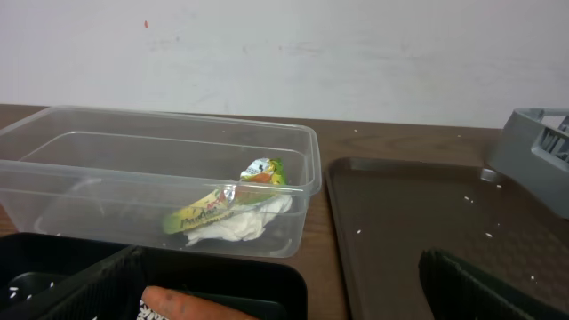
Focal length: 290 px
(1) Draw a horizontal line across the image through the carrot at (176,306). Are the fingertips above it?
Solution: yes
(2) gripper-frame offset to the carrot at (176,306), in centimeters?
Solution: left 9 cm, down 13 cm, forward 8 cm
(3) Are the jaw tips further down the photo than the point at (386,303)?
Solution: no
